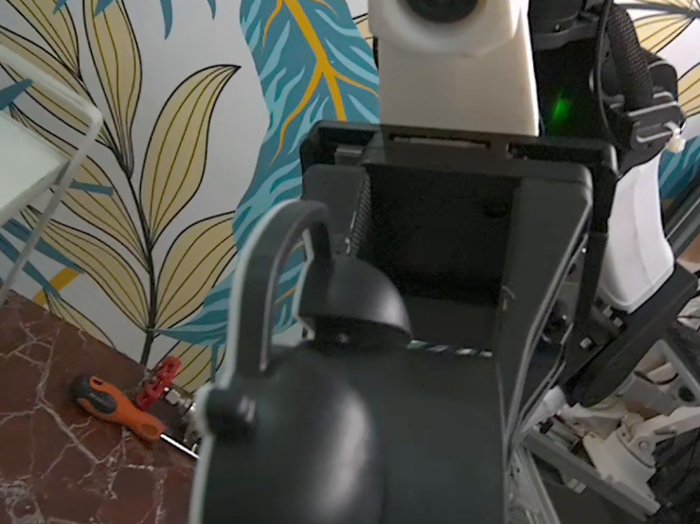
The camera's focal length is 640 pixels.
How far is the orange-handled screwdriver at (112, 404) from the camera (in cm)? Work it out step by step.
Real size ~ 10.0 cm
Edge pixels: (73, 385), (164, 430)
Apparent size = sqrt((164 - 73)**2 + (430 - 385)**2) = 102 px
Depth = focal length * real size / apparent size = 640 * 10.0 / 102 = 62.7 cm
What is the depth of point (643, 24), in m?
0.702
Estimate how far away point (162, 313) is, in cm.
79.0
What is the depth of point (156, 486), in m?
0.627
